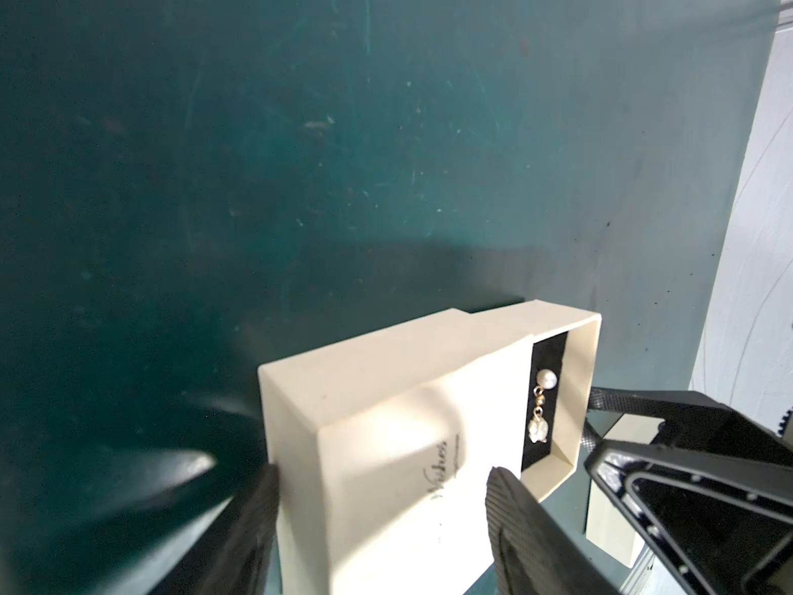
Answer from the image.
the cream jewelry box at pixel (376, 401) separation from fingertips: 1.3 in
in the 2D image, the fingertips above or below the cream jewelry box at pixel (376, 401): below
